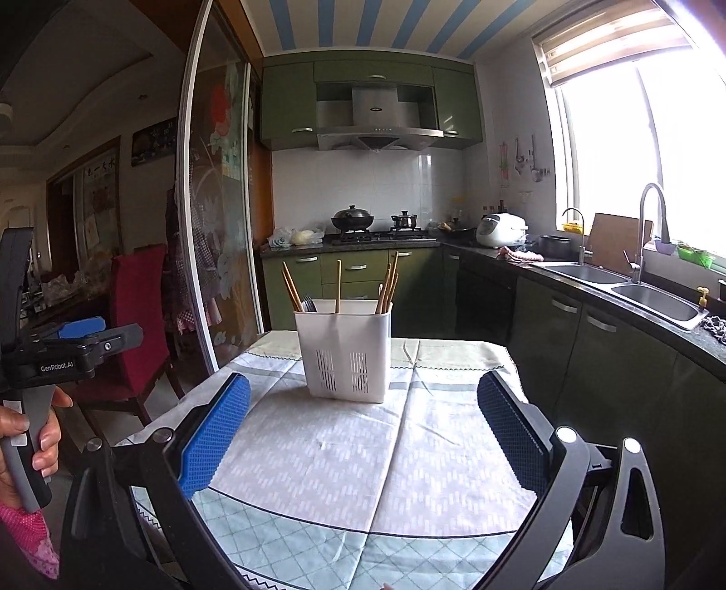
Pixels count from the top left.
### Is distance camera to the dark utensil at pixel [309, 303] smaller than 110 centimeters?
yes

### At what distance from the camera does pixel [201, 88] appear? (Unit: centimetres) No need to be exact.
around 77 centimeters

### I'm checking: pixel [495, 451] further than 20 centimeters from the camera?
yes

### Depth to pixel [394, 356], please. (Unit: centimetres) No need to be exact.
around 59 centimeters

### Give me the depth of pixel [472, 314]. (Unit: centimetres) No need to be exact.
around 155 centimeters

### Any idea how far the dark utensil at pixel [309, 303] is from pixel [139, 424]? (Unit: centimetres) No need to be exact.
around 161 centimeters

### What's the camera's distance to pixel [235, 230]? (Unit: centimetres) No need to be exact.
around 141 centimeters

### Pixel [139, 424] vs pixel [310, 183]: is the first one nearer the camera?
yes

